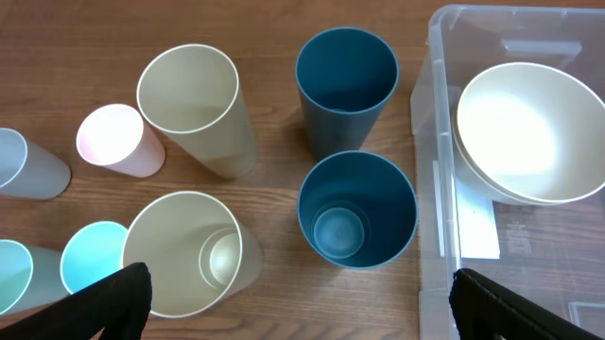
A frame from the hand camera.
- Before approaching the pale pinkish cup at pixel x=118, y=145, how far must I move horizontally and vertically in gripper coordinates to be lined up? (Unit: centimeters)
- 22.3 cm to the left / 6.2 cm down.
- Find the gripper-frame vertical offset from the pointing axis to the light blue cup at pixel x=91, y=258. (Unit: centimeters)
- 16.3 cm down.
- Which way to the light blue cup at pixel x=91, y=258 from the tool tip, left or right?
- Left.
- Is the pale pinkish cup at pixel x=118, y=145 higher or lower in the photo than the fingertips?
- Higher.
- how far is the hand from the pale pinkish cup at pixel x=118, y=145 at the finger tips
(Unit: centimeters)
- 35.7 cm.
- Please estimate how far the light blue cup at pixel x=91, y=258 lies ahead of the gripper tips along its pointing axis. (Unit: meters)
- 0.188 m.
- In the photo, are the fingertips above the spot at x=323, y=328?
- Yes.
